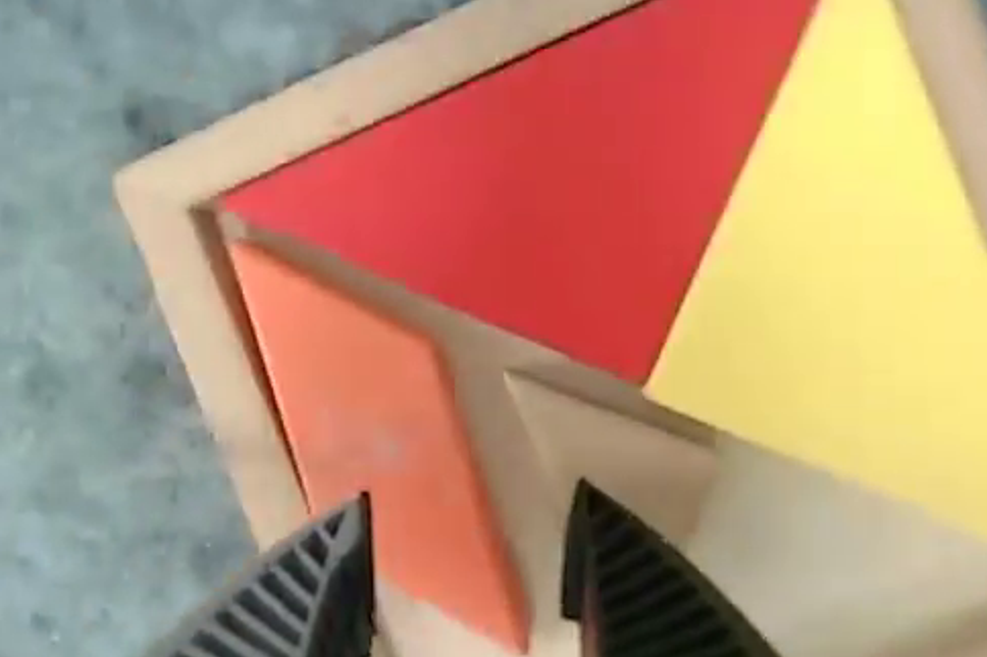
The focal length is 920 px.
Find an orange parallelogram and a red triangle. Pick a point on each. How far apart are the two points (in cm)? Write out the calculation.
Orange parallelogram: pixel (380, 439), depth ≈ 14.4 cm
Red triangle: pixel (574, 186), depth ≈ 13.5 cm
Difference in the image plane ≈ 4.7 cm
Depth difference = 14.4 - 13.5 = 0.9 cm
Total distance = √(difference in the image plane² + depth difference²) = √(4.7² + 0.9²) = 4.8 cm
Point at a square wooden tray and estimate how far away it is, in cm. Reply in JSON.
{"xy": [176, 256], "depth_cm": 14.6}
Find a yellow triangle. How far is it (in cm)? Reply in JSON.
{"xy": [859, 286], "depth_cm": 13.2}
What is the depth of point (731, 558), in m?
0.143
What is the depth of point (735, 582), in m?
0.143
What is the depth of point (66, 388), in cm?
15.9
